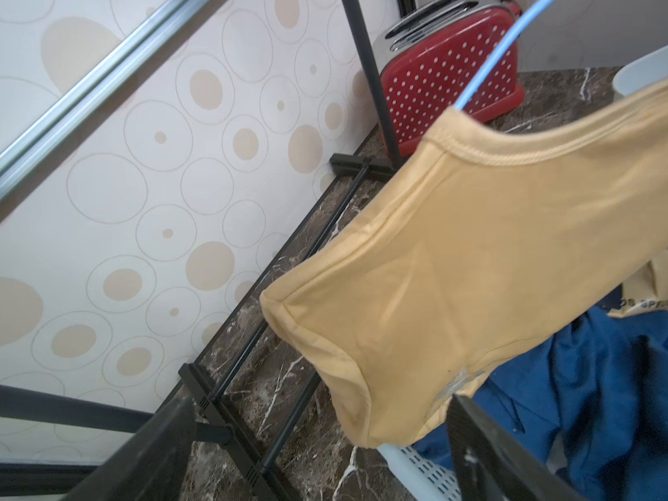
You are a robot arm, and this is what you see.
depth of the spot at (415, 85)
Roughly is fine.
From the lens, the spot at (415, 85) is about 53cm away.
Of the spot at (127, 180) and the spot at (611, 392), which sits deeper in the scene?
Of the spot at (127, 180) and the spot at (611, 392), the one farther from the camera is the spot at (127, 180).
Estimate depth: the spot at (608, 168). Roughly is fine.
In camera coordinates, the spot at (608, 168) has a depth of 15cm.
